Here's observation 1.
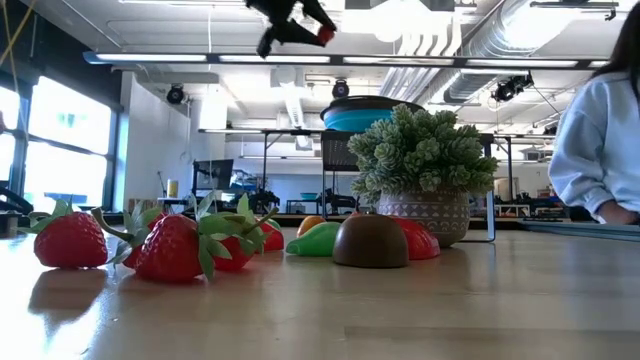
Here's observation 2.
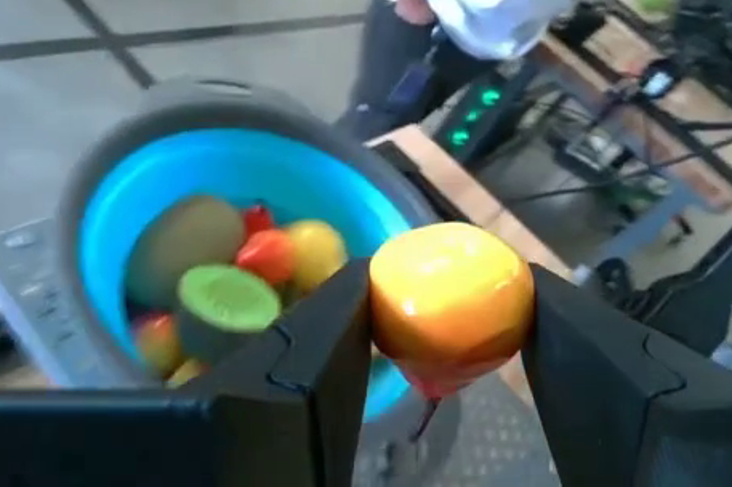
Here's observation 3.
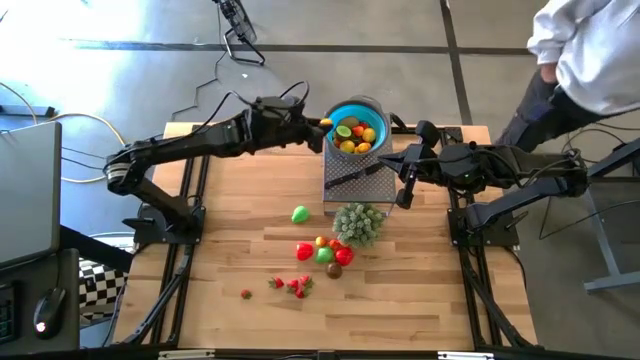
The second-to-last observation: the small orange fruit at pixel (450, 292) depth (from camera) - 3 in
